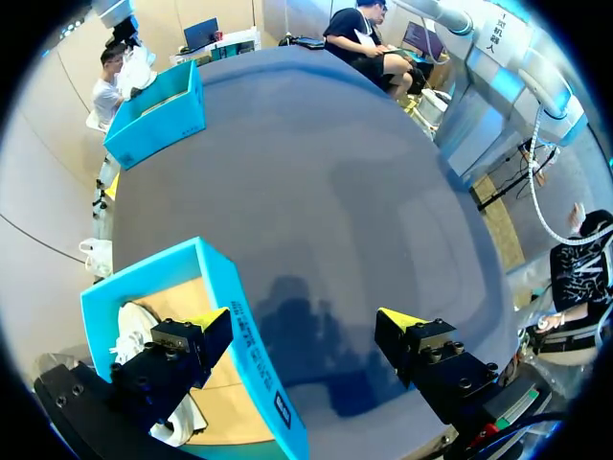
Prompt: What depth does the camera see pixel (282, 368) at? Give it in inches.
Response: around 11.5 inches

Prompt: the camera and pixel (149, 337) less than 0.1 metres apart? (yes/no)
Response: no

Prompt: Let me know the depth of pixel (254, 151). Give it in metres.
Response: around 0.446 metres

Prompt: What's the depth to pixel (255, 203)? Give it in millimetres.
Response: around 398 millimetres

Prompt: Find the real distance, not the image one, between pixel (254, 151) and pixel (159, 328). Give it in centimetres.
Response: around 45.4 centimetres

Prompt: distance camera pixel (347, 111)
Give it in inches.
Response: around 20.4 inches

